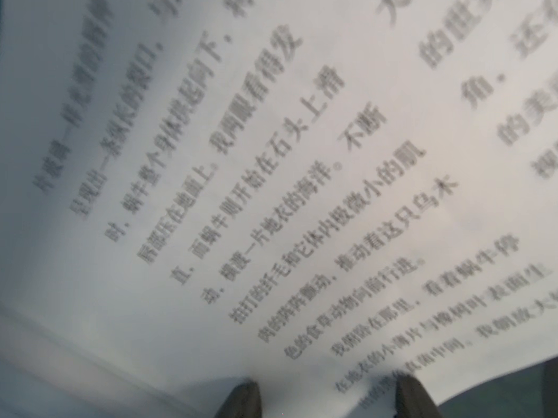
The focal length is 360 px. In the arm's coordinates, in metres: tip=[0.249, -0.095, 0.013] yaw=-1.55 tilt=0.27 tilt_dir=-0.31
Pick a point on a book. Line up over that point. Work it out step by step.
Book: pixel (315, 120)
Spot straight below the gripper: (330, 369)
Error right in the image ≈ -0.005 m
Error up in the image ≈ 0.064 m
Image right, in the arm's axes = (cos(yaw), sin(yaw)) = (cos(-1.55), sin(-1.55)) = (0.021, -1.000)
Image up, in the arm's axes = (-sin(yaw), cos(yaw)) = (1.000, 0.021)
Move = error right × image right + error up × image up = -0.005 × (0.021, -1.000) + 0.064 × (1.000, 0.021) = (0.064, 0.006) m
Goal = tip + move = (0.249, -0.095) + (0.064, 0.006) = (0.313, -0.089) m
Distance to move = √(0.064² + 0.006²) = 0.064 m
Lined up already (within 0.02 m)? 0.064 ≥ 0.02, so no
